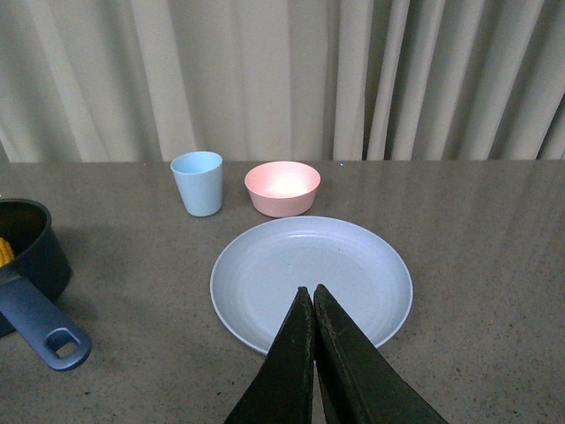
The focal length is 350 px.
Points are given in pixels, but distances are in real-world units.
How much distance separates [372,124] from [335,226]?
0.29 meters

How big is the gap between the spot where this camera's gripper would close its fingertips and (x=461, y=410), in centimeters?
28.1

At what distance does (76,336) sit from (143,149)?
543 millimetres

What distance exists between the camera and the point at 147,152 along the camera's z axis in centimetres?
73.9

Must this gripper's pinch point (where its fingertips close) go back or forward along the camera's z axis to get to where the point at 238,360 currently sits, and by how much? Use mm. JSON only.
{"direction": "forward", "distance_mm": 238}

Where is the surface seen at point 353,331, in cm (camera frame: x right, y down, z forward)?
(1.6, 2.6, 7.8)

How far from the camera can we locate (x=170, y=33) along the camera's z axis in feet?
1.86

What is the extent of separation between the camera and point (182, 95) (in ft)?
2.06

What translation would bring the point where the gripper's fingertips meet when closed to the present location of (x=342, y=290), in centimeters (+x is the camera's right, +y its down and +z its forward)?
(6.1, 6.3, 30.5)

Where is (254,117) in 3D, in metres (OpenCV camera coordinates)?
(-0.053, -0.187, 0.664)

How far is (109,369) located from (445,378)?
0.32m

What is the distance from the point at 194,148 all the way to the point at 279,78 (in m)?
0.22

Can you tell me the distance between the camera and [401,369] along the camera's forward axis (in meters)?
0.33

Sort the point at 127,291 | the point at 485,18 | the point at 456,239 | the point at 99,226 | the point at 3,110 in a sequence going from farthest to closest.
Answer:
the point at 3,110 → the point at 485,18 → the point at 99,226 → the point at 456,239 → the point at 127,291

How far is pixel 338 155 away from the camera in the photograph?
710 mm

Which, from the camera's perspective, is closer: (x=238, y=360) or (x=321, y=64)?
(x=238, y=360)

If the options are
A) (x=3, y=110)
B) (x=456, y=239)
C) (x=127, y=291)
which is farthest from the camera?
(x=3, y=110)

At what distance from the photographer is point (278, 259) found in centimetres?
44.9

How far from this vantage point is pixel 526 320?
37.2 cm

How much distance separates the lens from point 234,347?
350 mm

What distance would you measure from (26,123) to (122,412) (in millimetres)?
641

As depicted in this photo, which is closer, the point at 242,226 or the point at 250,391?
the point at 250,391

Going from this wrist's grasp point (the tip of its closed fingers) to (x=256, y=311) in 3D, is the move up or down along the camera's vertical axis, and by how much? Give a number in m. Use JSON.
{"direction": "down", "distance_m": 0.081}

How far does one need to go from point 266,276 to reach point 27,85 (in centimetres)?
61.5

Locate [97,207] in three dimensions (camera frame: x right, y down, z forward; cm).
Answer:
(-30.5, -1.5, 57.5)

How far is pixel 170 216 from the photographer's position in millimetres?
548

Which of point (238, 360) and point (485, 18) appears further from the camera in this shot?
point (485, 18)
